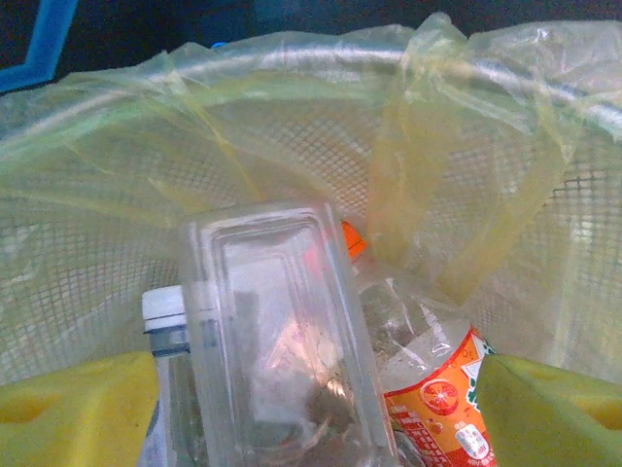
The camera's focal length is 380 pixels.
- camera-to-orange-labelled bottle at (436, 389) distance: 14.7 cm
- distance camera to the spot at (531, 50): 9.8 cm
- the spot at (489, 57) camera depth: 9.8 cm
- closer: the spot at (525, 134) or the spot at (145, 254): The spot at (525, 134)
- the spot at (19, 197) z distance from camera: 9.6 cm
